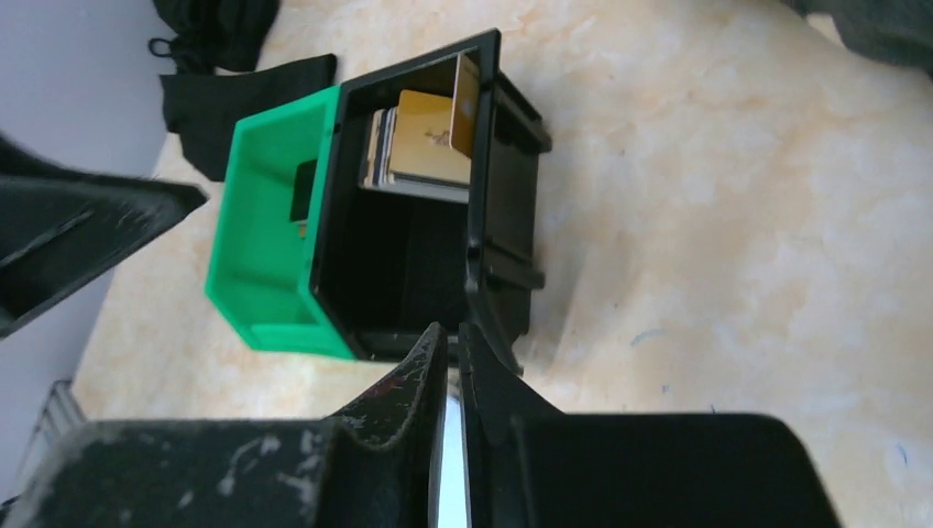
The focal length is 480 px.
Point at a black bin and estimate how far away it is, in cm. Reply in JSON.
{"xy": [423, 261], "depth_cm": 34.3}
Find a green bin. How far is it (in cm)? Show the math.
Pixel: (261, 257)
Opposite edges: (268, 110), (281, 350)
Size in pixels = sqrt((281 - 268)**2 + (350 - 110)**2) = 240 px
Physical size ~ 18.1 cm
Distance = focal length * physical size / size in pixels = 480 * 18.1 / 240 = 36.2 cm
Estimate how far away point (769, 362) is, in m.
0.22
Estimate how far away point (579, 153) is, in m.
0.30
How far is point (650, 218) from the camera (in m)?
0.26
